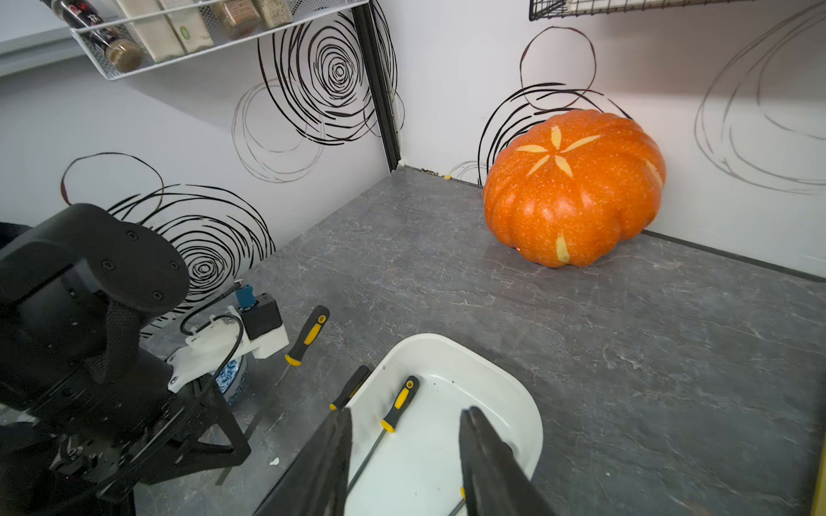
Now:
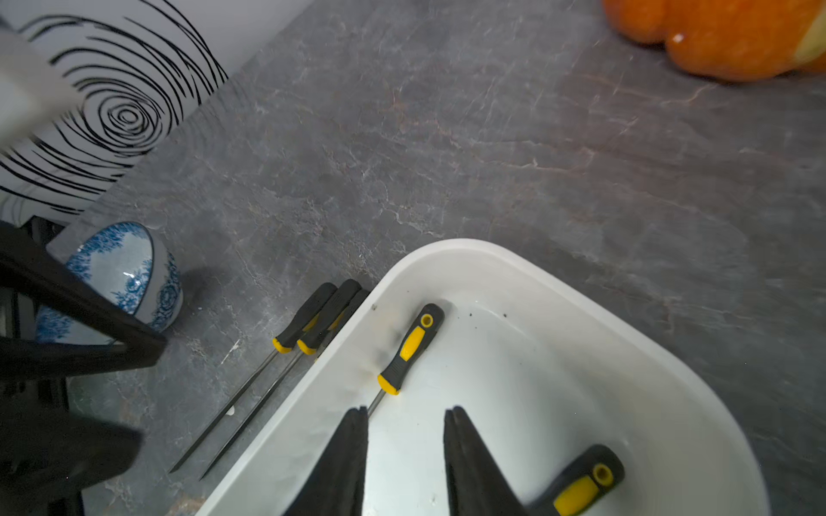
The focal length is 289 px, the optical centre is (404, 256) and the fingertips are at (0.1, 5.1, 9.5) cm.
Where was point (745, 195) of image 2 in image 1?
[561, 318]
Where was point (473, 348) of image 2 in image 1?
[437, 402]
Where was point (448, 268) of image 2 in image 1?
[421, 351]
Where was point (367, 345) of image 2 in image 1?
[376, 397]
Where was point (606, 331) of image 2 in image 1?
[504, 381]
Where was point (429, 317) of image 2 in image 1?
[411, 382]
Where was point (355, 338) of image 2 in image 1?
[370, 390]
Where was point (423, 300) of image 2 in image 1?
[407, 373]
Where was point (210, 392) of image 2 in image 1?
[259, 451]
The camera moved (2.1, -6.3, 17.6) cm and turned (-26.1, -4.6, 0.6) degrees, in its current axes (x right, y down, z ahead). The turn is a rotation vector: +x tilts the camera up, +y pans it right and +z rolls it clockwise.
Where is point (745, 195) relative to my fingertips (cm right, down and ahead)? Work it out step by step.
Same point in image 1: (561, 318)
Lens distortion: small
Corrected for the turn = (561, 318) rotated by (26.1, 4.6, -0.6) degrees = (594, 182)
Disparity in x = 594 - 745 = -151 px
Pixels from centre = 594 - 404 = 190 px
Depth = (focal length × move right - pixels from centre × move ahead) / disparity = (289 × 2.1 - 190 × 17.6) / (-151) = (606.9 - 3344) / (-151) = -2737.1 / (-151) = 18.1 cm
Right of the camera ≈ 21.4 cm
Down from the camera ≈ -3.6 cm
From the fingertips = (right, down, depth) - fingertips = (21.4, -3.6, 18.1) - (0.1, 5.1, 9.5) = (21.3, -8.7, 8.6) cm
Would the fingertips close on that exact spot? no
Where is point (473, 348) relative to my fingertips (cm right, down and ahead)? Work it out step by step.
Same point in image 1: (437, 402)
Lens distortion: small, but non-square pixels can throw off triangulation
Depth by eye ≈ 19.2 cm
Right of the camera ≈ 4.6 cm
Down from the camera ≈ 5.7 cm
From the fingertips = (right, down, depth) - fingertips = (4.6, 5.7, 19.2) - (0.1, 5.1, 9.5) = (4.5, 0.6, 9.7) cm
Would the fingertips close on that exact spot? no
